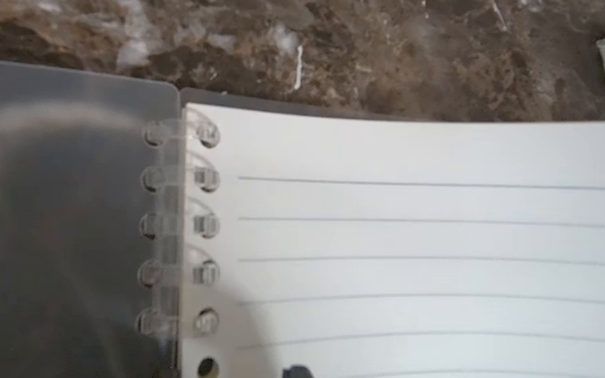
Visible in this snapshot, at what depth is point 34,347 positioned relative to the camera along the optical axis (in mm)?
87

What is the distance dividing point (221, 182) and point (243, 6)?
4.7cm

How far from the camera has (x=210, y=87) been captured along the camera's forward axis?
4.42 inches

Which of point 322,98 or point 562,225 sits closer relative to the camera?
point 322,98

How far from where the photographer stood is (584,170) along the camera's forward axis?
16.3 centimetres

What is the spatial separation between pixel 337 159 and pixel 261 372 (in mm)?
54

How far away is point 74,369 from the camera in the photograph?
9.1 cm

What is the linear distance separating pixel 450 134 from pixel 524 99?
4.5 centimetres

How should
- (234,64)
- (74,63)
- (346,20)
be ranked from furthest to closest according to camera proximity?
(346,20), (234,64), (74,63)

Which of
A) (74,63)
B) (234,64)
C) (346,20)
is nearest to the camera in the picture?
(74,63)

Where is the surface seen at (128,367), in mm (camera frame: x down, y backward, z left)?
(36, -97, 38)

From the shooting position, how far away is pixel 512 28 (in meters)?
0.181

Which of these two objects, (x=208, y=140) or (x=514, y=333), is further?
(x=514, y=333)

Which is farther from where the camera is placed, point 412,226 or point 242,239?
point 412,226

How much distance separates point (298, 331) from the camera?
11.4cm

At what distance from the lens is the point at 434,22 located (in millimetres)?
159

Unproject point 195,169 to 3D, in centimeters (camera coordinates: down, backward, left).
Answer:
(-0.4, -10.4, 2.6)

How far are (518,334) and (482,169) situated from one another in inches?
1.82

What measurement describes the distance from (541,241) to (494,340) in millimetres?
34

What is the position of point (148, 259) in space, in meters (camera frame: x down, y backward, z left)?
(0.015, -0.101, 0.035)

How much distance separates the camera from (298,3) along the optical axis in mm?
129

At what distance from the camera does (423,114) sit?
0.150m

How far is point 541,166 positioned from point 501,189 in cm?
2.0
